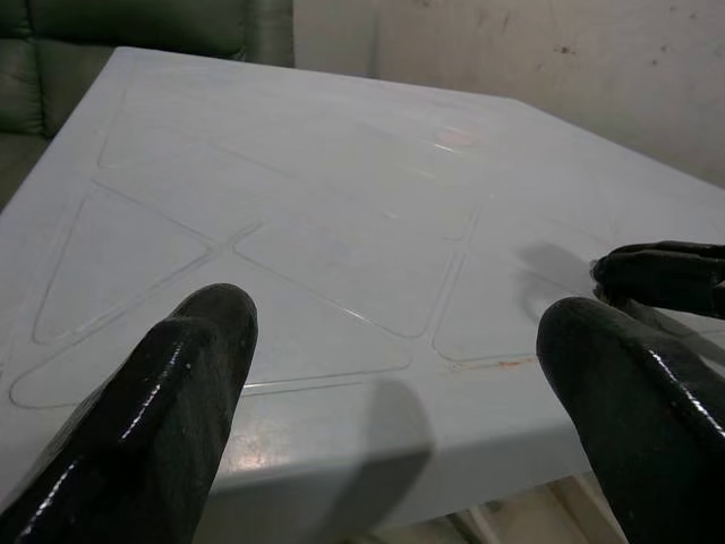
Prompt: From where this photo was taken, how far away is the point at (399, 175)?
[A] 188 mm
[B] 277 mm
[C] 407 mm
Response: C

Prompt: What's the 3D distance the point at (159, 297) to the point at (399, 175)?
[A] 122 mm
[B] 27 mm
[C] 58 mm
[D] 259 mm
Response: D

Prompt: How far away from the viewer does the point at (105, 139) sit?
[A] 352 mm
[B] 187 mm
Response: A

